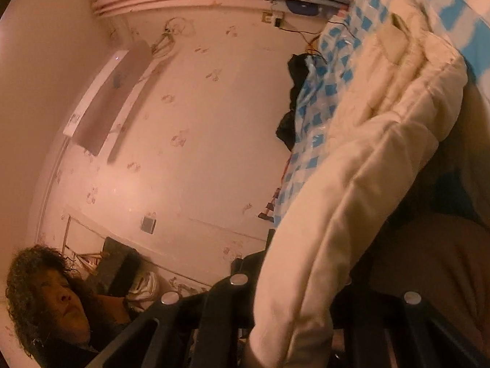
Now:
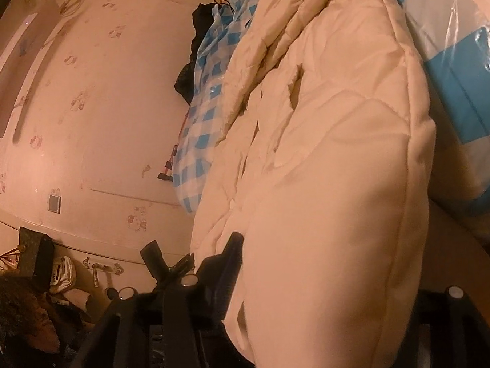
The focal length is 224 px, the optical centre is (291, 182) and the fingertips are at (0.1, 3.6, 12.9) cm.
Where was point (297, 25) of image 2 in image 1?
[396, 91]
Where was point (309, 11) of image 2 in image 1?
[405, 78]
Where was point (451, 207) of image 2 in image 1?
out of view
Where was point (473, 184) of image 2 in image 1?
out of view
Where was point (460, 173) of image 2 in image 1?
out of view
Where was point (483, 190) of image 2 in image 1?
out of view
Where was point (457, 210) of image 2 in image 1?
out of view
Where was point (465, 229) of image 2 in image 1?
out of view
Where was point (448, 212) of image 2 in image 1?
out of view
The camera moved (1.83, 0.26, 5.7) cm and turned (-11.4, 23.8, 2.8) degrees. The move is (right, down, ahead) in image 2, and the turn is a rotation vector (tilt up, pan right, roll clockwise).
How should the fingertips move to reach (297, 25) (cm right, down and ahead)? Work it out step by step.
Match in image 1: (396, 91)
Lens distortion: too large to triangulate
Depth ≈ 24.2 cm
Right of the camera ≈ 0.8 cm
Down from the camera ≈ -20.6 cm
Offset = (right, down, depth) − fingertips = (0.8, -20.6, 24.2) − (0.1, 3.6, 12.9) = (0.7, -24.2, 11.3) cm
Between the fingers? no
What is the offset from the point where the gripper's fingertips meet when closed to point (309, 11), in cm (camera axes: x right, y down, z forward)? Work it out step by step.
Match in image 1: (405, 78)
Lens distortion: too large to triangulate
Depth ≈ 21.8 cm
Right of the camera ≈ 2.3 cm
Down from the camera ≈ -21.2 cm
Offset = (right, down, depth) − fingertips = (2.3, -21.2, 21.8) − (0.1, 3.6, 12.9) = (2.2, -24.8, 8.9) cm
Between the fingers? no
